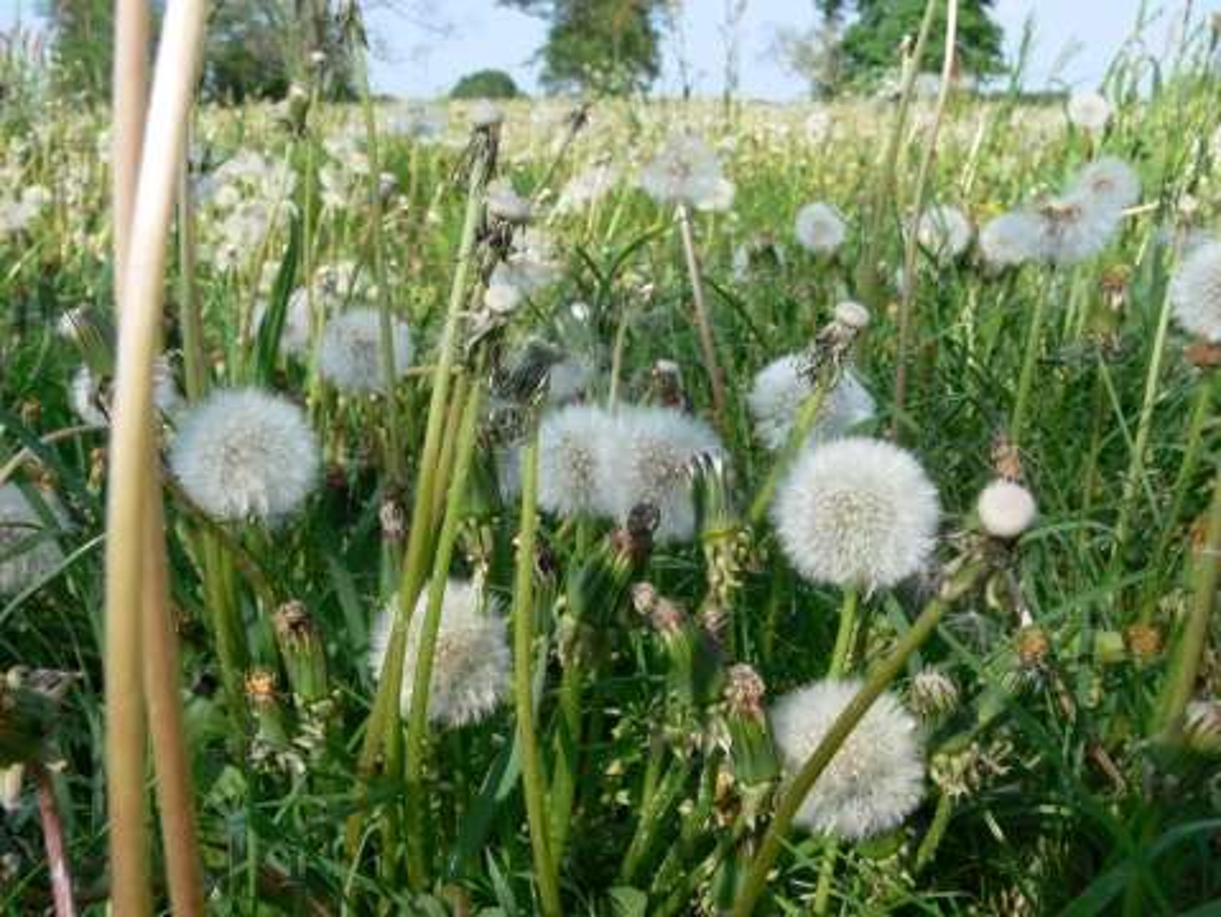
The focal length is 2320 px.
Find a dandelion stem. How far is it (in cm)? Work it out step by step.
Pixel: (424, 495)
Edge pixels: (358, 852), (490, 143)
Apparent size = √((490 - 358)² + (852 - 143)²) = 721 px
True size ≈ 18.8 cm
Distance = focal length · true size / apparent size = 2320 · 18.8 / 721 = 60.5 cm
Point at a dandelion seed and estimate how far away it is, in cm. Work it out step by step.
Pixel: (857, 513)
Edge pixels: (773, 508), (936, 518)
Apparent size = √((936 - 773)² + (518 - 508)²) = 163 px
True size ≈ 4.4 cm
Distance = focal length · true size / apparent size = 2320 · 4.4 / 163 = 62.6 cm
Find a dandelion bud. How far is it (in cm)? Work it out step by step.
Pixel: (748, 727)
Edge pixels: (740, 663), (758, 783)
Apparent size = √((758 - 740)² + (783 - 663)²) = 121 px
True size ≈ 3.0 cm
Distance = focal length · true size / apparent size = 2320 · 3.0 / 121 = 57.5 cm
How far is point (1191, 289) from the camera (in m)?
0.78
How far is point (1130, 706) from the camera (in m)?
0.69
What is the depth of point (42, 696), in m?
0.49
